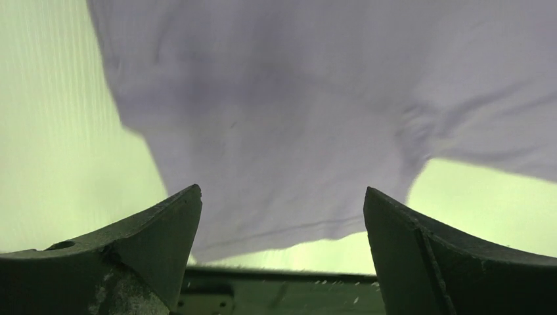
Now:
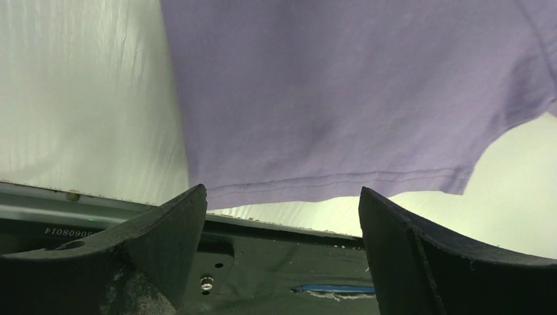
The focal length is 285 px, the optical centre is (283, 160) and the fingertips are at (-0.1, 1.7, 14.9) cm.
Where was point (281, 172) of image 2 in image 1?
[249, 230]
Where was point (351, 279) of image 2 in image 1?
[345, 310]
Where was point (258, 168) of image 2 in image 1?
[231, 230]
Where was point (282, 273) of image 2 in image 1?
[280, 309]
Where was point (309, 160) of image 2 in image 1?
[266, 220]
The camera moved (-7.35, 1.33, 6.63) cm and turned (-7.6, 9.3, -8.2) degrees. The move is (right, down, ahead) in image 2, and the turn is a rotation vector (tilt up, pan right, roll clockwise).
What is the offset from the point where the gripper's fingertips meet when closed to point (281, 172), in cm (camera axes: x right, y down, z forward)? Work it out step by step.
Same point in image 1: (249, 230)
Lens distortion: small
Corrected for the turn = (249, 230) rotated by (7.6, -9.3, 8.2) degrees = (195, 184)
Parallax in x = 195 - 281 = -86 px
Pixels from centre = 195 - 283 = -88 px
Depth = (focal length · move right - pixels from centre · move ahead) / parallax = (285 · (-7.35) - (-88) · 6.63) / (-86) = (-2094.75 - (-583.44)) / (-86) = -1511.31 / (-86) = 17.6 cm
Right of the camera = (x - centre x) · depth / focal length = (281 - 283) · 17.6 / 285 = -0.1 cm
Down from the camera = (y - centre y) · depth / focal length = (172 - 160) · 17.6 / 285 = 0.7 cm
From the fingertips = (right, down, depth) - fingertips = (-0.1, 0.7, 17.6) - (-0.1, 1.7, 14.9) = (0.0, -1.0, 2.7) cm
Between the fingers? no
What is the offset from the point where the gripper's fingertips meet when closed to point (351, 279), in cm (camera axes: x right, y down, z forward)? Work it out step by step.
Same point in image 1: (345, 310)
Lens distortion: small
Corrected for the turn = (345, 310) rotated by (7.6, -9.3, 8.2) degrees = (278, 266)
Parallax in x = 278 - 351 = -73 px
Pixels from centre = 278 - 283 = -5 px
Depth = (focal length · move right - pixels from centre · move ahead) / parallax = (285 · (-7.35) - (-5) · 6.63) / (-73) = (-2094.75 - (-33.15)) / (-73) = -2061.6 / (-73) = 28.2 cm
Right of the camera = (x - centre x) · depth / focal length = (351 - 283) · 28.2 / 285 = 6.7 cm
Down from the camera = (y - centre y) · depth / focal length = (279 - 160) · 28.2 / 285 = 11.8 cm
From the fingertips = (right, down, depth) - fingertips = (6.7, 11.8, 28.2) - (-0.1, 1.7, 14.9) = (6.8, 10.1, 13.3) cm
Between the fingers? no
